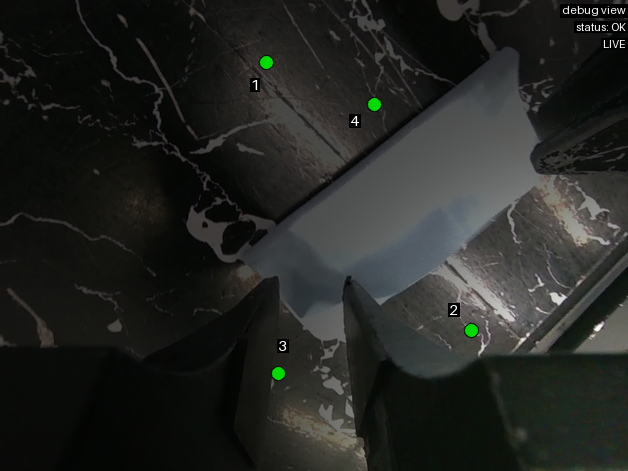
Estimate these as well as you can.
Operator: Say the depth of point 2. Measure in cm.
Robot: 21.7
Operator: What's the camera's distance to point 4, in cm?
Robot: 15.4
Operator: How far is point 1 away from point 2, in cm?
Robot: 17.7
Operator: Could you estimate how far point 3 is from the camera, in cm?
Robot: 19.0
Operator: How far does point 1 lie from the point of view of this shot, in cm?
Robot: 13.7
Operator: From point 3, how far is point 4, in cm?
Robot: 13.3
